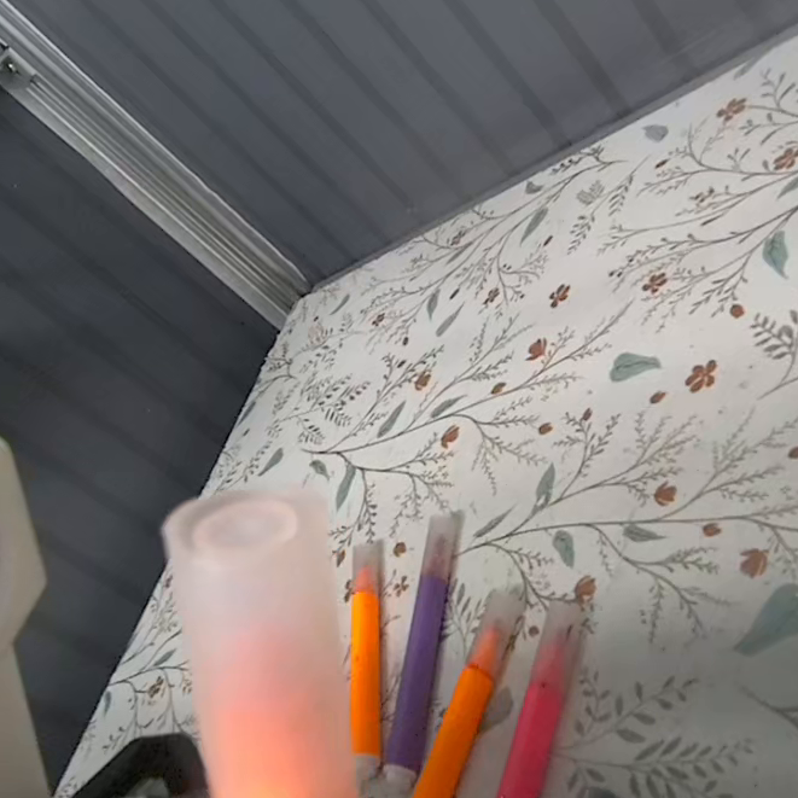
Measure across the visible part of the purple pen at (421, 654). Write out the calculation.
Actual size ≈ 13.2 cm
Endpoints: (400, 784), (445, 513)
Size in the image = sqrt((445 - 400)^2 + (784 - 513)^2) = 275 px
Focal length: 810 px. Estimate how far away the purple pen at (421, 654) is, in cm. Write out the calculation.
Depth = focal length * actual size / size in the image = 810 * 13.2 / 275 = 38.9 cm
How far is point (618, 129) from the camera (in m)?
0.616
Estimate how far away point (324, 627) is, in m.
0.075
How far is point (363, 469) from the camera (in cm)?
56.5
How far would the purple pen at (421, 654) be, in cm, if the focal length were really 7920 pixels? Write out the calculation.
Depth = focal length * actual size / size in the image = 7920 * 13.2 / 275 = 380.2 cm
